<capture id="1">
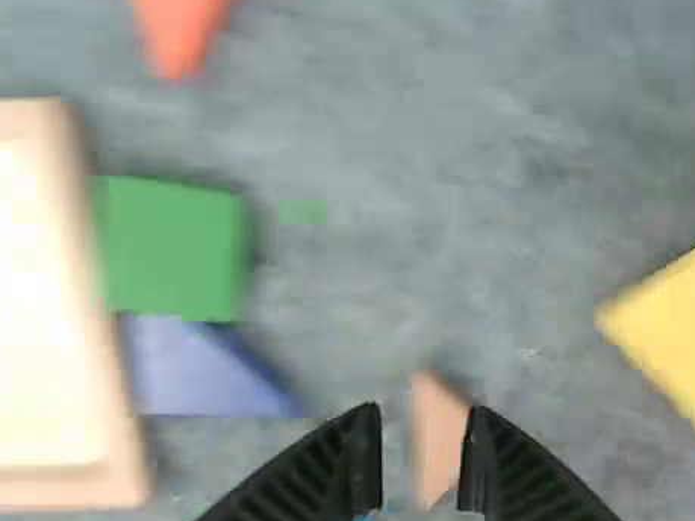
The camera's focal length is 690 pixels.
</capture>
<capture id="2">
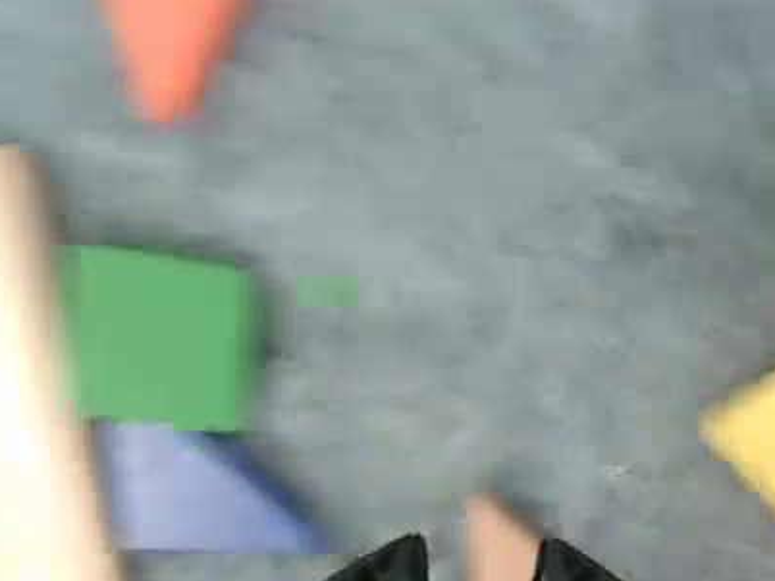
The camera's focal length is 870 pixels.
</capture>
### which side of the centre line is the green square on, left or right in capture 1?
left

